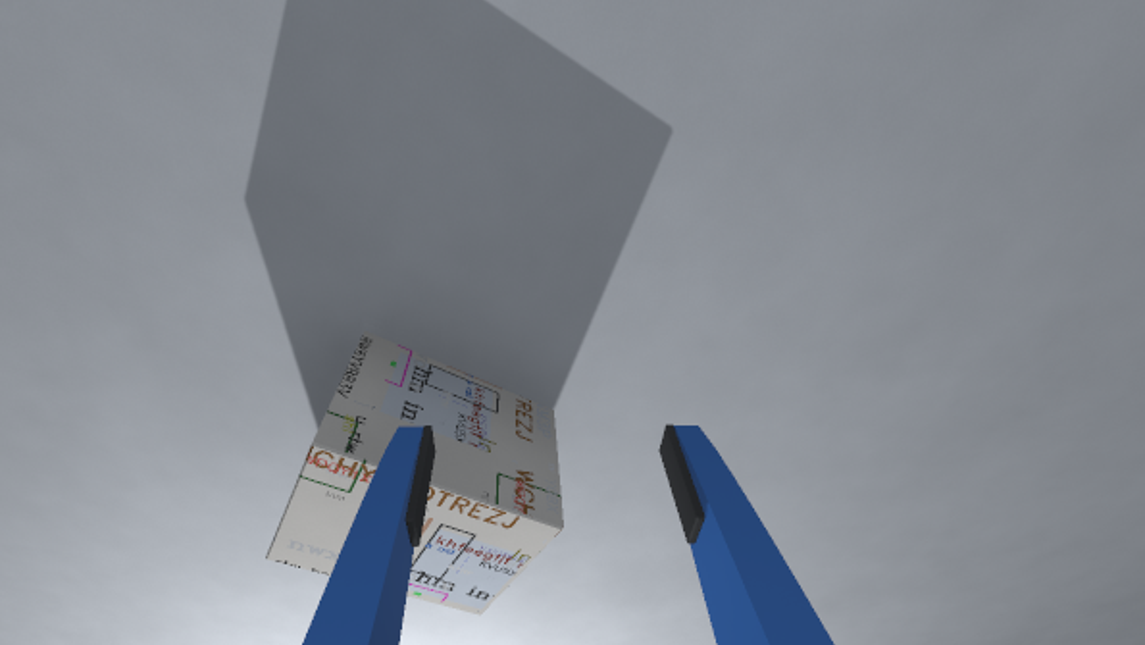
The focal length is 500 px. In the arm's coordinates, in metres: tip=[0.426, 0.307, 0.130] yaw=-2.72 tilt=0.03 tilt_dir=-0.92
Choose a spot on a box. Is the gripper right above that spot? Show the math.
Box: pixel (472, 476)
Where the gripper would land: (541, 323)
Offset right in the picture ≈ -0.025 m
Offset up in the picture ≈ -0.028 m
Picture right, in the arm's axes = (cos(yaw), sin(yaw)) = (cos(-2.72), sin(-2.72)) = (-0.912, -0.409)
Picture up, in the arm's axes = (-sin(yaw), cos(yaw)) = (0.409, -0.912)
Move = offset right × picture right + offset up × picture up = -0.025 × (-0.912, -0.409) + (-0.028) × (0.409, -0.912) = (0.011, 0.036) m
New position = tip + move = (0.426, 0.307) + (0.011, 0.036) = (0.437, 0.343) m
Length of the move = √(0.011² + 0.036²) = 0.038 m
Lined up (within 0.02 m)? 0.038 ≥ 0.02, so no
